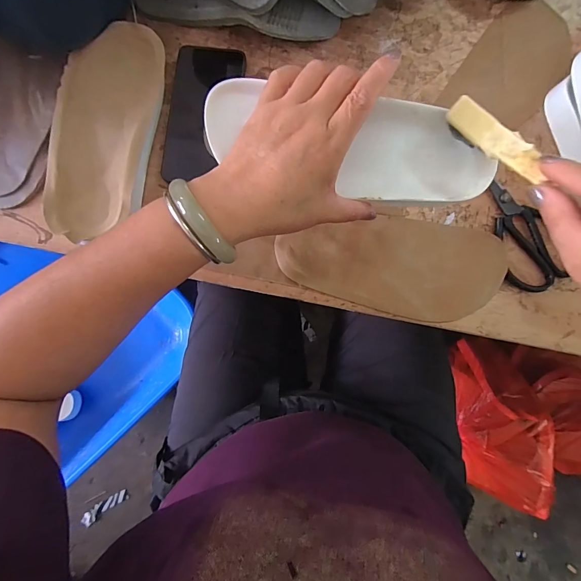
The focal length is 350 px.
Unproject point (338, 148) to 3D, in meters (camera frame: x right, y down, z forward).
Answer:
(0.033, -0.096, 0.237)

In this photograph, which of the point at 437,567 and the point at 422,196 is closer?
the point at 437,567

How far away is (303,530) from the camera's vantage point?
21.8 cm

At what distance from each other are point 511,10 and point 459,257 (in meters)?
0.325

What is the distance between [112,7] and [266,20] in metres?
0.161

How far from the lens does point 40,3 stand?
317 mm

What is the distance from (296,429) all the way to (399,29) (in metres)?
0.487

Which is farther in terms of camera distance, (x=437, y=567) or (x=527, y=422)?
(x=527, y=422)

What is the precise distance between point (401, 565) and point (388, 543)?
0.013 m

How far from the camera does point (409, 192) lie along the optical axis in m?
0.287

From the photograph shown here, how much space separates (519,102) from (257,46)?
0.321 metres

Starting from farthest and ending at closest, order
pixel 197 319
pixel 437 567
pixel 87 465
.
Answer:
pixel 87 465 → pixel 197 319 → pixel 437 567

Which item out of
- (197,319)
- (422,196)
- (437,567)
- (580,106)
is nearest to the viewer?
(437,567)

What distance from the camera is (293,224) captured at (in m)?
0.256

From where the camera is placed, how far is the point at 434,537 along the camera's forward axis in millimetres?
224

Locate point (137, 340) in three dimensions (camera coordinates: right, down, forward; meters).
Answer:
(-0.382, 0.125, 0.899)

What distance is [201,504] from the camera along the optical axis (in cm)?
24.9

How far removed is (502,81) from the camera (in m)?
0.414

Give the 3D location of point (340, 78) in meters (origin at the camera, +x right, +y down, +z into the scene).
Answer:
(0.035, -0.145, 0.238)

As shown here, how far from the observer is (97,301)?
23.6 centimetres

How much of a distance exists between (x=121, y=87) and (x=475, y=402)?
3.109 ft

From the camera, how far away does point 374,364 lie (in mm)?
509
